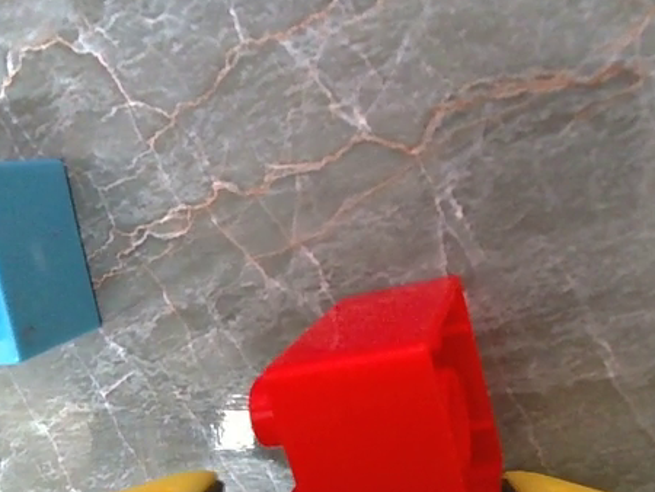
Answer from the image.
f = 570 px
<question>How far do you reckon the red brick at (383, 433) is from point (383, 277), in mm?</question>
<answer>32 mm</answer>
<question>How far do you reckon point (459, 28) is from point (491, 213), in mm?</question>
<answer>26 mm</answer>
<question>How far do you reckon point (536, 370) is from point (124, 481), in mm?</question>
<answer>84 mm</answer>
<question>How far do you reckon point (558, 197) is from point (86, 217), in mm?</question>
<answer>80 mm</answer>
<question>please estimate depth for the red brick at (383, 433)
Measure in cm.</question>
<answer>6.1 cm</answer>
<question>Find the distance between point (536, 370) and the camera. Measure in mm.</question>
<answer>84 mm</answer>
